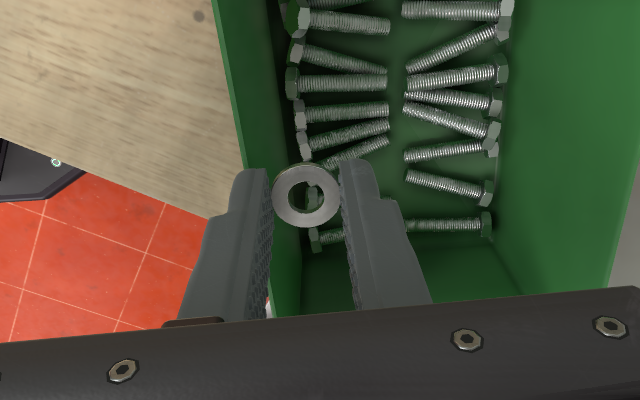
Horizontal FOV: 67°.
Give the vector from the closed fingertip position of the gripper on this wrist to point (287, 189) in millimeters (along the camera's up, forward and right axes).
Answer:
(0, -3, -6)

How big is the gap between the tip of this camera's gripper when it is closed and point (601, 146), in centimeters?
13.0

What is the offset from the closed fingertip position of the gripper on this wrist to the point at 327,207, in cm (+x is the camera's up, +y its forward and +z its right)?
(-0.6, 0.1, 0.8)

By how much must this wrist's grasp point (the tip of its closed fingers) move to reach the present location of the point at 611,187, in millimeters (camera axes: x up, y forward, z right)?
(2, 34, 125)

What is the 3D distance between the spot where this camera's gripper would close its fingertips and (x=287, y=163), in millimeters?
142

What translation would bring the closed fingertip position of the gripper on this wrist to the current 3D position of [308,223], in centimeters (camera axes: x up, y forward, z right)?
(-1.2, 0.3, 0.1)

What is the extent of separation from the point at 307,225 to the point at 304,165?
0.023 meters

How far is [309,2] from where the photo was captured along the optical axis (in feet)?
0.833

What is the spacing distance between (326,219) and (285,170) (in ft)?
0.076

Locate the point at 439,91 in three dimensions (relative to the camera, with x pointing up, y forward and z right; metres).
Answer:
(0.064, 0.281, 0.070)

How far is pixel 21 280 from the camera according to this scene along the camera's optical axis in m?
1.479

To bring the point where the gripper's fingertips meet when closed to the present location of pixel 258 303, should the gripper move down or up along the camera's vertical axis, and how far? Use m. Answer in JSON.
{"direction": "down", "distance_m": 0.028}

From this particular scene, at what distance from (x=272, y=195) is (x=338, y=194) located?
0.87 inches

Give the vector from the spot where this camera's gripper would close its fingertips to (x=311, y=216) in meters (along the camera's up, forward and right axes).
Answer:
(-0.009, 0.002, 0.002)

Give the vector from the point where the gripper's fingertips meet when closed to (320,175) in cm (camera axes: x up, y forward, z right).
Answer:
(0.5, -0.5, 0.5)

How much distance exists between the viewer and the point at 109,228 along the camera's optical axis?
139.4cm

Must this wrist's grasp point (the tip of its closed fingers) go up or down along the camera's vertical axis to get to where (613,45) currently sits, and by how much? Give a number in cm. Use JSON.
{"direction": "up", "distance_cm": 5.6}

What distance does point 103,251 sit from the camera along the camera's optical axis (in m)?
1.433

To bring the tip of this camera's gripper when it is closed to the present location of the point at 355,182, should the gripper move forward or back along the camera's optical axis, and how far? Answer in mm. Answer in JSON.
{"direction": "back", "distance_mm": 21}

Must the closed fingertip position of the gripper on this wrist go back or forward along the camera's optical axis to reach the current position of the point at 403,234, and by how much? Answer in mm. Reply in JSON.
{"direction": "back", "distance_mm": 46}
